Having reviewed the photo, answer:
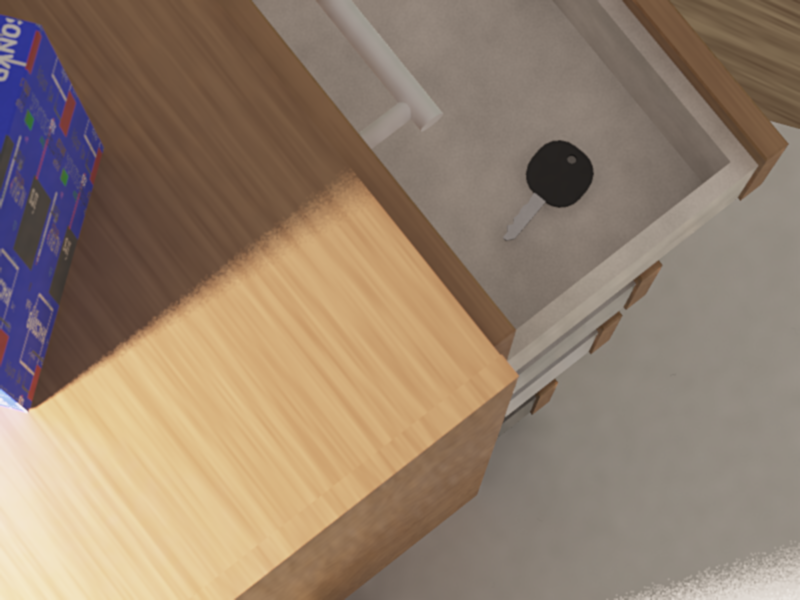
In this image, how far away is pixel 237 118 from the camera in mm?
904

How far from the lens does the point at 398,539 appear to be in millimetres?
1218

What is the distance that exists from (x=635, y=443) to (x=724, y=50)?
0.228 meters

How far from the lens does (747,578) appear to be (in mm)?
1346

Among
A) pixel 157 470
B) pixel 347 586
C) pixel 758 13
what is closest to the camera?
pixel 157 470

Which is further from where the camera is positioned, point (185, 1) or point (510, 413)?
point (510, 413)

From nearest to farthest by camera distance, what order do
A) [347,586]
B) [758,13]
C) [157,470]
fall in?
[157,470] → [347,586] → [758,13]

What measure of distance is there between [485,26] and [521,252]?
103 mm

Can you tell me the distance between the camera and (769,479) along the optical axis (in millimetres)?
1355

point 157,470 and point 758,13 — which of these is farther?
point 758,13

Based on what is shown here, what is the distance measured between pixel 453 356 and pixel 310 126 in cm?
9.9

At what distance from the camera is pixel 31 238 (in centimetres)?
81.0

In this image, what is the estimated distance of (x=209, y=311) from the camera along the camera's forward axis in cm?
89.2

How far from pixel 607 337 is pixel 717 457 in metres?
0.153

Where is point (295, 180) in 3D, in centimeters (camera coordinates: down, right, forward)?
(-4.3, -3.8, 90.0)

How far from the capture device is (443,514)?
4.249 ft

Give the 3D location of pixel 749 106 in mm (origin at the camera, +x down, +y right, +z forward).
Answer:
(-79, 142, 1012)

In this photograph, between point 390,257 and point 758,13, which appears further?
point 758,13

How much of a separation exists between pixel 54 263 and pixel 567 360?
41.2cm

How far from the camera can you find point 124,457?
34.78 inches

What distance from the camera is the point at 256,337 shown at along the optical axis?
2.923 feet

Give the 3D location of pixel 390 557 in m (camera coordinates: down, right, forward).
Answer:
(0.135, -0.005, 1.301)

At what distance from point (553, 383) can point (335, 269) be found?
39.5 centimetres
